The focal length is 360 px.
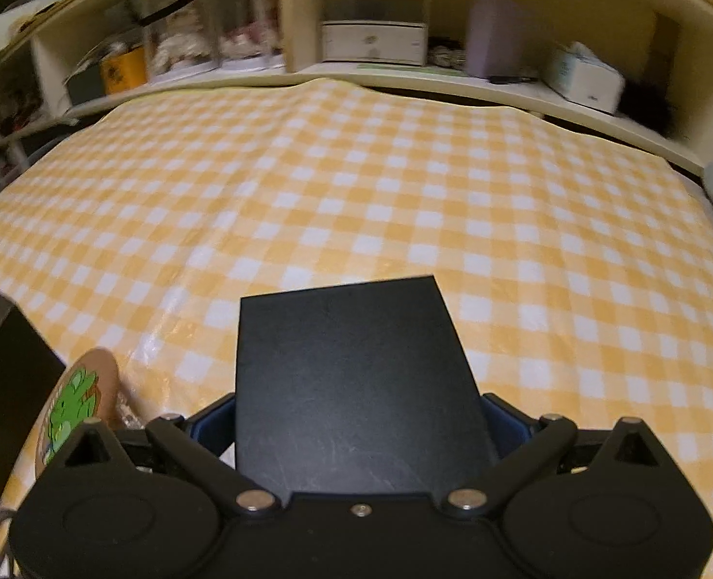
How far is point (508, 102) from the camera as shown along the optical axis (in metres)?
0.414

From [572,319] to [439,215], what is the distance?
0.415ft

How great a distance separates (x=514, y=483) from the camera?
2.24 inches

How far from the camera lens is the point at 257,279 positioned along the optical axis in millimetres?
236

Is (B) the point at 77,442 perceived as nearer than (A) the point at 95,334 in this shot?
Yes

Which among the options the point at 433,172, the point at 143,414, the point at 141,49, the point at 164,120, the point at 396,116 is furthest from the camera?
the point at 141,49

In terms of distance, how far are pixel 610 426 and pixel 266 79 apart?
1.905 ft

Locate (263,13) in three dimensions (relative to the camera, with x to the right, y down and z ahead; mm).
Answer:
(-151, -446, 440)

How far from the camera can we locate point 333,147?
341 millimetres

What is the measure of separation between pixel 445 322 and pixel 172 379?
0.158 m

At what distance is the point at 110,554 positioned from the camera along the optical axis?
33 millimetres

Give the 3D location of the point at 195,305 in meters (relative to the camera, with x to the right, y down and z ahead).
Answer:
(-0.107, 0.009, 0.222)

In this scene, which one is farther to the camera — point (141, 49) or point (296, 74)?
point (141, 49)

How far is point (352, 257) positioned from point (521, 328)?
12.0 cm

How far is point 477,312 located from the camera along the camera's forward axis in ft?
0.689

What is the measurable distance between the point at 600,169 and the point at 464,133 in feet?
0.538

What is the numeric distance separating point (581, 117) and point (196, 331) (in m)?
0.527

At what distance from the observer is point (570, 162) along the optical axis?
0.327m

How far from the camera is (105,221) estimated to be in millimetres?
281

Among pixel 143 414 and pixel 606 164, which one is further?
pixel 606 164

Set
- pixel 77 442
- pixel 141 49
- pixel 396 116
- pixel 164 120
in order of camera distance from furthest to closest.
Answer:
pixel 141 49 > pixel 164 120 > pixel 396 116 > pixel 77 442

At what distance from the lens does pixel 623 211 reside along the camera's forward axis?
0.911 ft

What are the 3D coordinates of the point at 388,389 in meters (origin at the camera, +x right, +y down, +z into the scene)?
(0.010, 0.033, 0.116)
